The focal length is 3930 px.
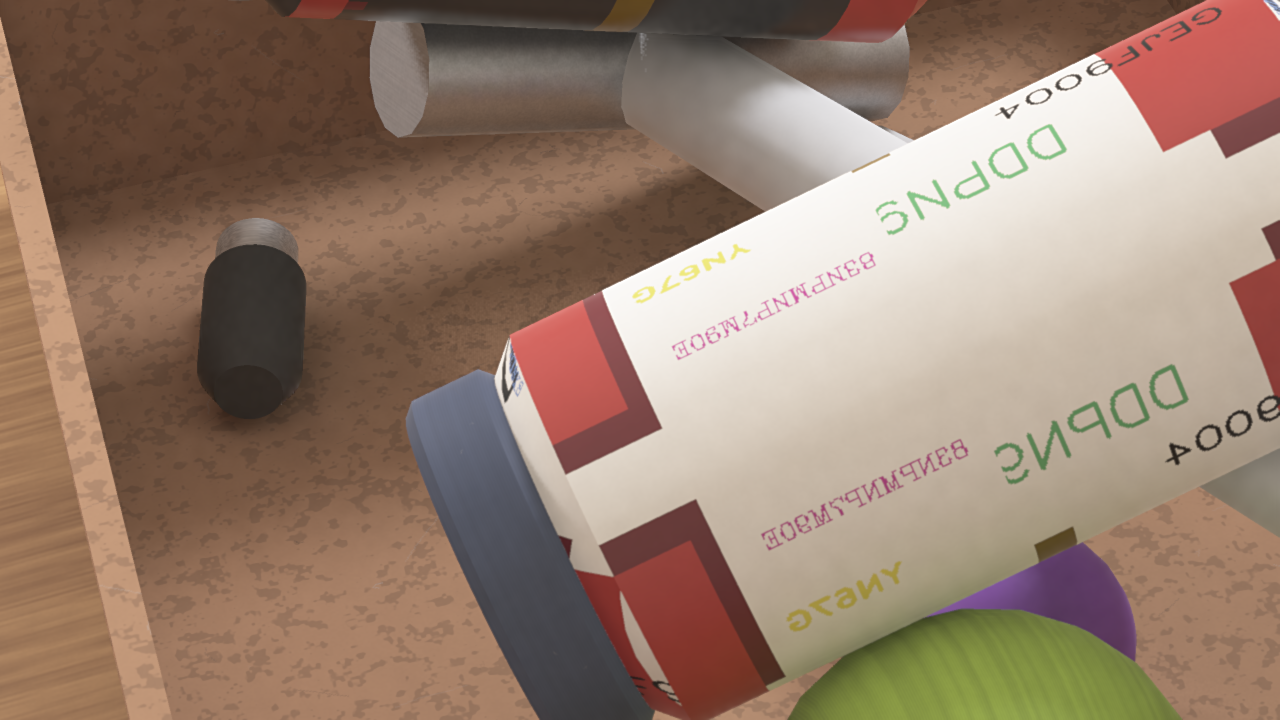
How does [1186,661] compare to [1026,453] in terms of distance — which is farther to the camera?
[1186,661]

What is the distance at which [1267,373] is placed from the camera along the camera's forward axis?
1.897 ft

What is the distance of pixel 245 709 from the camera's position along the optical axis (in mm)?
706

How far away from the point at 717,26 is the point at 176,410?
13.1 centimetres

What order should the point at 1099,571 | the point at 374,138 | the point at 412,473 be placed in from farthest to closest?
the point at 374,138, the point at 412,473, the point at 1099,571

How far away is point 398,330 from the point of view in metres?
0.790

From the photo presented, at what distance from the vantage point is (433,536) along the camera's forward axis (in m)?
0.739

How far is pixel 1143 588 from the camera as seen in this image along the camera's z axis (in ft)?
2.331

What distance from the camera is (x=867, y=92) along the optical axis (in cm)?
80.7

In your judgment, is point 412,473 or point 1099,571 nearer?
point 1099,571

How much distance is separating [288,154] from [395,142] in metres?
0.023

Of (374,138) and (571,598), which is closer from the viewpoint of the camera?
(571,598)

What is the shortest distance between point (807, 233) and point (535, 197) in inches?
9.46

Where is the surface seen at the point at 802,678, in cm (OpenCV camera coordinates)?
(2.9, 5.7, 70.0)

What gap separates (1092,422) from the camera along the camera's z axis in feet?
1.889

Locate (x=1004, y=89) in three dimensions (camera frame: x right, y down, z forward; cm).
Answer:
(7.8, -5.8, 83.8)

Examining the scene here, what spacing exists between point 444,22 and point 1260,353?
0.220m

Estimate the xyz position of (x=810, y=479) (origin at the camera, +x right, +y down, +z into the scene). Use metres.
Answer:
(0.025, 0.017, 0.573)

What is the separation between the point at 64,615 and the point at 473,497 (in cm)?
17.8

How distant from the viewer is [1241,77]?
578 mm

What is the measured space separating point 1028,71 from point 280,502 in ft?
0.652

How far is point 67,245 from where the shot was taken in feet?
2.699

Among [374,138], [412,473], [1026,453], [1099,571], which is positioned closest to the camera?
[1026,453]
